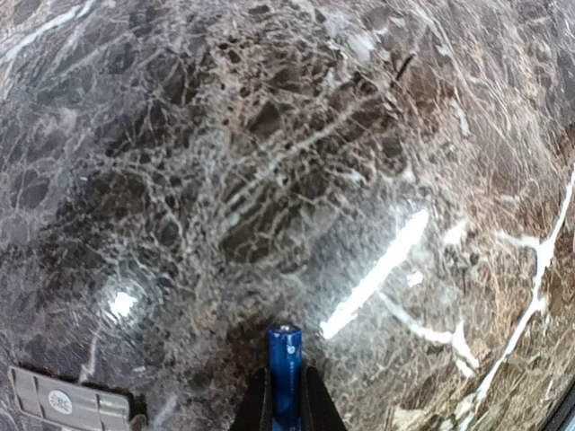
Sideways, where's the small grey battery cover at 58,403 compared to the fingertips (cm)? The side-to-side move that centers the gripper on the small grey battery cover at 58,403 is 8.9 centimeters to the left.
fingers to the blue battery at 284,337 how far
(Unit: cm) The distance separating the blue battery at 284,337 from the fingertips is 1.9 centimeters.
